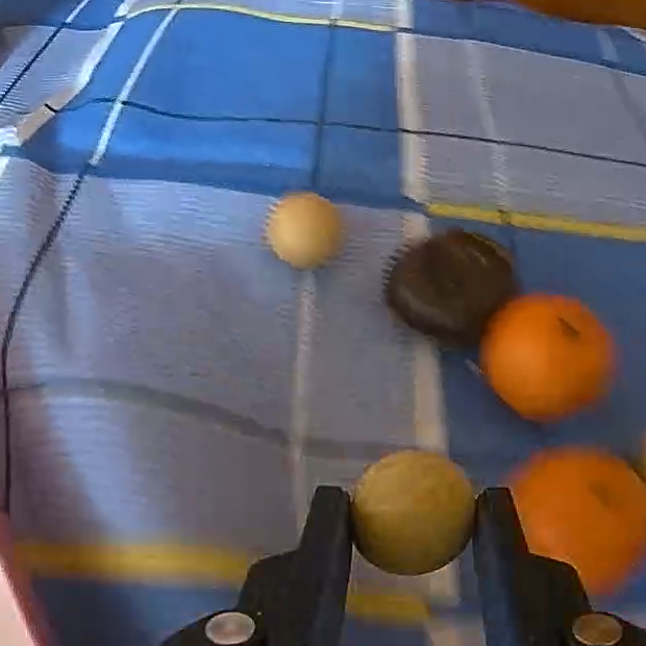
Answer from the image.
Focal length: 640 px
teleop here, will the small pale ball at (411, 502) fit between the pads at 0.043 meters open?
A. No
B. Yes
B
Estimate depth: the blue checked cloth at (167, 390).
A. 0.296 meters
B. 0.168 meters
B
